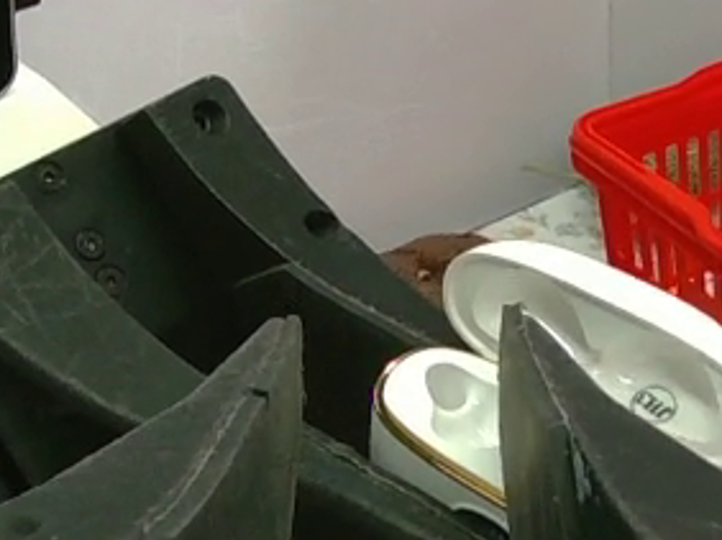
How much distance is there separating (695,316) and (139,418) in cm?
8.5

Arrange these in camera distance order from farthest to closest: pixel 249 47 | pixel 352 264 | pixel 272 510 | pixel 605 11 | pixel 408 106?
pixel 605 11 > pixel 408 106 > pixel 249 47 > pixel 352 264 > pixel 272 510

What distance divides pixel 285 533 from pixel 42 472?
5.8 centimetres

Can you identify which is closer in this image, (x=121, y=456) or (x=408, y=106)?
(x=121, y=456)

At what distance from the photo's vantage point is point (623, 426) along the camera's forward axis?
3.94 inches

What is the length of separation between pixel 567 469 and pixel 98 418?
0.090 metres

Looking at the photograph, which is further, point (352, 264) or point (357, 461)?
point (352, 264)

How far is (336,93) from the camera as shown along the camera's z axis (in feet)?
2.740

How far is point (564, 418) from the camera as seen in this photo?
0.331 feet

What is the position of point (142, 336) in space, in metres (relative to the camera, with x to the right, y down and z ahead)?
(-0.036, 0.011, 0.168)

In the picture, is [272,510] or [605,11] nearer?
[272,510]

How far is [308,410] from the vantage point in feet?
0.662

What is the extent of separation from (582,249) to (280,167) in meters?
0.695

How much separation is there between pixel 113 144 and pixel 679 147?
1.496 feet

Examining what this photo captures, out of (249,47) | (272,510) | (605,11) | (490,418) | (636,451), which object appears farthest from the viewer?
(605,11)

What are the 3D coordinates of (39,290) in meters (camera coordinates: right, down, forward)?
(-0.052, 0.003, 0.167)

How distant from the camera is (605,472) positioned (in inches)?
3.44

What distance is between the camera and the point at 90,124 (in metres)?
0.209

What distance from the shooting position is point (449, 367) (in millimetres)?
157

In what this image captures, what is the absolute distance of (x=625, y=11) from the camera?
3.014 feet

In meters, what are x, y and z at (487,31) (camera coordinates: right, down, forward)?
(0.113, -0.211, 0.880)

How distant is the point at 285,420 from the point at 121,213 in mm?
85

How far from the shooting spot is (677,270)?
0.517 meters
